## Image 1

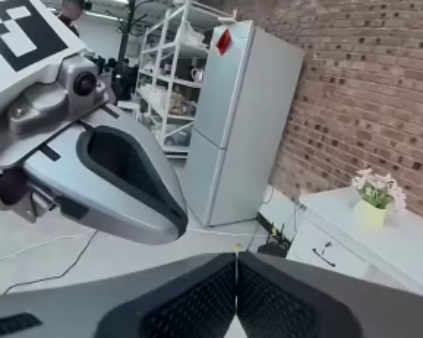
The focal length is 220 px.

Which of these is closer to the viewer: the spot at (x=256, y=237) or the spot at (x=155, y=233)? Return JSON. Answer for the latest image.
{"answer": "spot at (x=155, y=233)"}
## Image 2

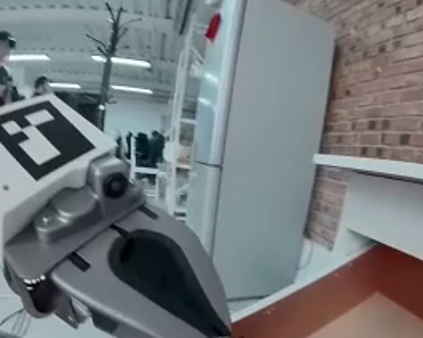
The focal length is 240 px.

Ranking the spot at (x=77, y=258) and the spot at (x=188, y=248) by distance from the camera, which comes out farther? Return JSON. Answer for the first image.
{"answer": "spot at (x=188, y=248)"}
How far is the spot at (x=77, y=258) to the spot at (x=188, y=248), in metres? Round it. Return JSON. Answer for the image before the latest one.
{"answer_m": 0.7}
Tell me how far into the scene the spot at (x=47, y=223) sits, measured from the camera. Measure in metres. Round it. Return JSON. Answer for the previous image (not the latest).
{"answer_m": 1.4}
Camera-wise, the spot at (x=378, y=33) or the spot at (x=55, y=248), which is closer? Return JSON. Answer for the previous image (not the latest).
{"answer": "spot at (x=378, y=33)"}
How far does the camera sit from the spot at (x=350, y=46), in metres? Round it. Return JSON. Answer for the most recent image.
{"answer_m": 1.1}
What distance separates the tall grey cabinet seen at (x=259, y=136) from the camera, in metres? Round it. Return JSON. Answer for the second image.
{"answer_m": 1.1}
